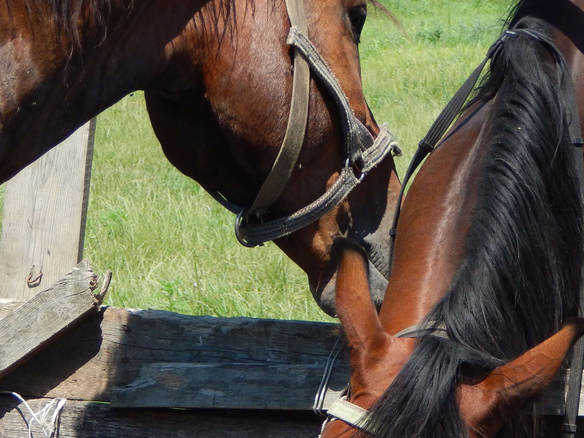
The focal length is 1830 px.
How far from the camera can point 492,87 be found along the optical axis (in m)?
5.11

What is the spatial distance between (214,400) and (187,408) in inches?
4.9

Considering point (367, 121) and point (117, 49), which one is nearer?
point (117, 49)

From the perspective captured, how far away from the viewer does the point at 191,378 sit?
5065 mm

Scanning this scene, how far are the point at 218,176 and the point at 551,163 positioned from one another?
0.90 metres

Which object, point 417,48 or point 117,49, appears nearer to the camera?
point 117,49

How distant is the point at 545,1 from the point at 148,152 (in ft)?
38.4

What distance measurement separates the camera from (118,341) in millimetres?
5425

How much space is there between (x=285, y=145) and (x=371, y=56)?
869 inches

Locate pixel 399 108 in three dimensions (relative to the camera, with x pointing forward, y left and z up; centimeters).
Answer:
(1858, -109, 112)

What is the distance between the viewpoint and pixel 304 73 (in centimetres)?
429

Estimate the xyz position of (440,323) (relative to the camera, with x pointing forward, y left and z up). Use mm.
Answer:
(3934, -319, -224)

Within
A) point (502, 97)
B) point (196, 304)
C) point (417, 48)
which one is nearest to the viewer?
point (502, 97)

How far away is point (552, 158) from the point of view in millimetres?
4484

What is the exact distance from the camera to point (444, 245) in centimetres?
434

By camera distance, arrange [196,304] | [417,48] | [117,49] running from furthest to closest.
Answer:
1. [417,48]
2. [196,304]
3. [117,49]

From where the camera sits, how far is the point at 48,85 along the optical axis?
3.74m

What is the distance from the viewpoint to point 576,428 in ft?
14.8

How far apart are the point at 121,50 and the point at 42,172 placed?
195 centimetres

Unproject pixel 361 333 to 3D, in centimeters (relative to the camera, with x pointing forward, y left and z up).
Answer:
(389, -15, -24)

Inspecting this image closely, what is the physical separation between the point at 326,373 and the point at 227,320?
657 mm

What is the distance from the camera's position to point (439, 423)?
3.59 metres
